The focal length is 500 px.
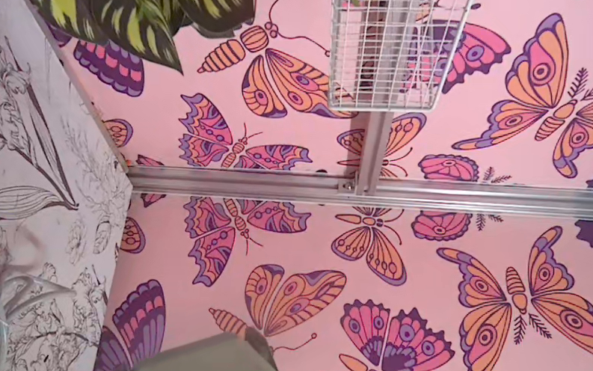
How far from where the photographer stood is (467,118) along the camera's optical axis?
71.6cm

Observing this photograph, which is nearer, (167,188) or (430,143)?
(430,143)

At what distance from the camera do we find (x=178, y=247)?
83.4cm

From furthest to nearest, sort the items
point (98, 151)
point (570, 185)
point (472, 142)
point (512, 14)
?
1. point (570, 185)
2. point (472, 142)
3. point (98, 151)
4. point (512, 14)

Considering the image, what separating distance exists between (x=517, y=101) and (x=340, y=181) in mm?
284

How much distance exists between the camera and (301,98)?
70.4cm

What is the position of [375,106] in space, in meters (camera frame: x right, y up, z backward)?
(0.094, 0.088, -0.644)

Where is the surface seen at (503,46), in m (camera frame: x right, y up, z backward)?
(0.235, 0.146, -0.615)

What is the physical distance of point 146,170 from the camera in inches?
33.91

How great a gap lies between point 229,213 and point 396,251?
0.286 m

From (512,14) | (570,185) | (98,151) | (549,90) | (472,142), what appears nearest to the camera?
(512,14)

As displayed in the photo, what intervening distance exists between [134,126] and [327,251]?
35.8 cm

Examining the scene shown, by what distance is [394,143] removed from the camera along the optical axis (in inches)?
30.33

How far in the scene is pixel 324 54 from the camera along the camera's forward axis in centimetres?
63.7

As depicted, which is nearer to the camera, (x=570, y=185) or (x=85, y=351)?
(x=85, y=351)

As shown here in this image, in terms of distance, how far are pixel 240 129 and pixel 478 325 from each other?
45.6cm

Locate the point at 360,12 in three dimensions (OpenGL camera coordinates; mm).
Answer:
(63, 165, -545)

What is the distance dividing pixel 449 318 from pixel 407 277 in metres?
0.084

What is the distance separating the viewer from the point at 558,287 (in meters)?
0.796

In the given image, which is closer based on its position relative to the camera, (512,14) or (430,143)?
(512,14)

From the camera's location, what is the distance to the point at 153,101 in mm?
723

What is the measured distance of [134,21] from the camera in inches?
10.61

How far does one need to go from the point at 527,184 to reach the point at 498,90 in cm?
22.4
